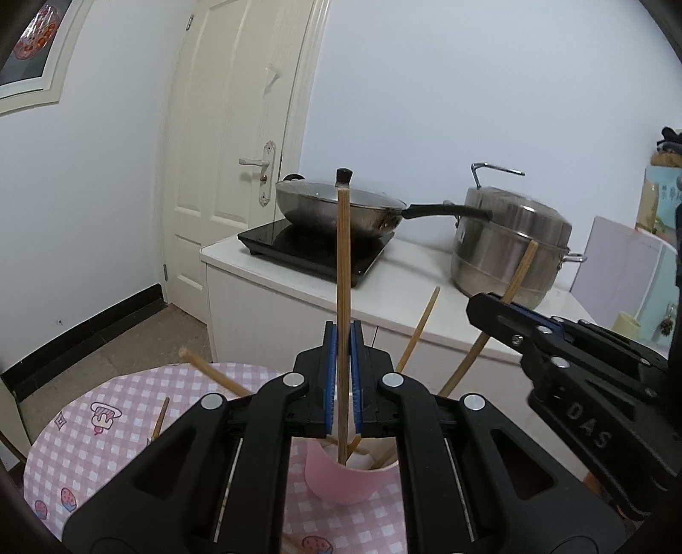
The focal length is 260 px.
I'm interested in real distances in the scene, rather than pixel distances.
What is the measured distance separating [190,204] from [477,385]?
1.35 meters

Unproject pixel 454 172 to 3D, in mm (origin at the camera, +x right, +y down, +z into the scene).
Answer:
(339, -278, 727)

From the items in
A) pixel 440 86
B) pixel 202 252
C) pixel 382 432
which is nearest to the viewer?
pixel 382 432

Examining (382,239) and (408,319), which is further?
(382,239)

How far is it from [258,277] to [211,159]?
0.86m

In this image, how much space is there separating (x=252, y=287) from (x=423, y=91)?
2.448 ft

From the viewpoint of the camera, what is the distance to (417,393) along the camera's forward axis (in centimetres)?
6.9

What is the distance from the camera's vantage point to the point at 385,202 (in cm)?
63.7

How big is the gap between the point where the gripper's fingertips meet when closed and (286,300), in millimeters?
342

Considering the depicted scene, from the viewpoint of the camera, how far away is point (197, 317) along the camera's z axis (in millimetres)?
1383

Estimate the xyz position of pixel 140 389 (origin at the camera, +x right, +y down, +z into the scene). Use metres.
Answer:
(-0.267, 0.166, 0.238)

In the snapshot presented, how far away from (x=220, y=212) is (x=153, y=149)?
67.9 centimetres

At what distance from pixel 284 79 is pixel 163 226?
41.75 inches

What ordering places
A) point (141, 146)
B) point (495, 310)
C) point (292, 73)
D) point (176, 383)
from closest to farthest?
point (495, 310), point (176, 383), point (292, 73), point (141, 146)

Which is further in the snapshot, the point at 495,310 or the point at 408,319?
the point at 408,319

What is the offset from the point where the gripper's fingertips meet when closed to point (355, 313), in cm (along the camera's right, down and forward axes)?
(2.0, 4.6, 28.6)

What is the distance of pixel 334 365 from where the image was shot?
8.7 centimetres

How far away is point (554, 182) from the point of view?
613 millimetres

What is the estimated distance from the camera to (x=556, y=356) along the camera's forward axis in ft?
0.23

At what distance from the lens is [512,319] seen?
10.4 cm

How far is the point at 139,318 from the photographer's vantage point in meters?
1.23

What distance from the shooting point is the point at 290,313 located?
18.14 inches

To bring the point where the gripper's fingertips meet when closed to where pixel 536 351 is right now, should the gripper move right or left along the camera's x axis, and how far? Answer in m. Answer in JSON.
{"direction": "right", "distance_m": 0.070}

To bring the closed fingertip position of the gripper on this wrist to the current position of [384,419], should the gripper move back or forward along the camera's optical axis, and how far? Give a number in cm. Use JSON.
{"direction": "back", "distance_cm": 6.7}

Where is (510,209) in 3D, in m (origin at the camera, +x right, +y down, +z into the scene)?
(0.318, -0.102, 0.426)

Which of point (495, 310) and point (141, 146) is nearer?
point (495, 310)

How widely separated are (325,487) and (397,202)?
0.61 meters
